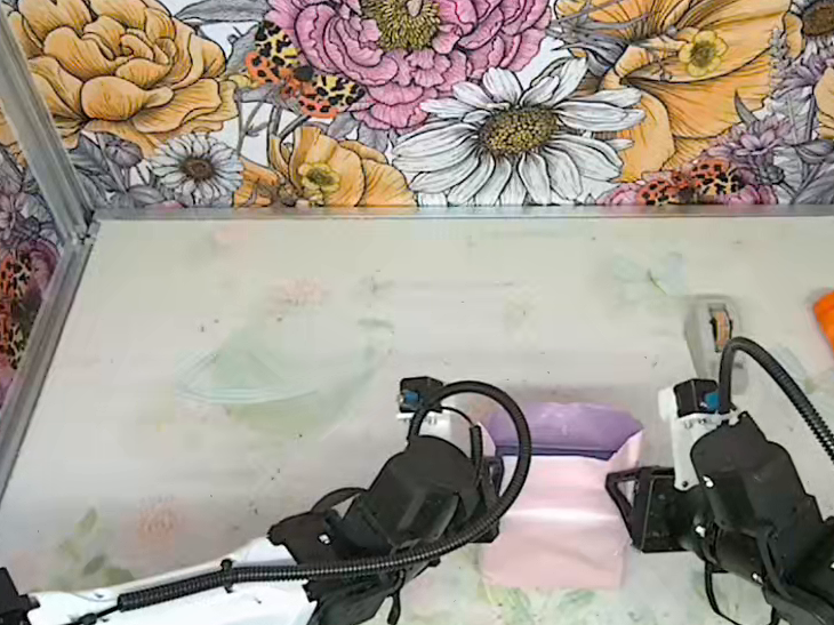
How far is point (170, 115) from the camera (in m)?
1.168
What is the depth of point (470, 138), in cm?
119.5
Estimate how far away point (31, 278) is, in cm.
117.2
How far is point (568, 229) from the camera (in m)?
1.257
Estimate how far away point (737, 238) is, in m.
1.232
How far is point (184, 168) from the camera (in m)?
1.232
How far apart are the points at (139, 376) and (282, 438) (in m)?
0.206
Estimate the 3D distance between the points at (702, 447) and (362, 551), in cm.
26.7
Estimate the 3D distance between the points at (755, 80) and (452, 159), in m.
0.414
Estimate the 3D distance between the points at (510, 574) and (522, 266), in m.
0.462
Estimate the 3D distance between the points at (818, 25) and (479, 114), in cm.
43.4
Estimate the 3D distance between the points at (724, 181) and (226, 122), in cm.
71.0
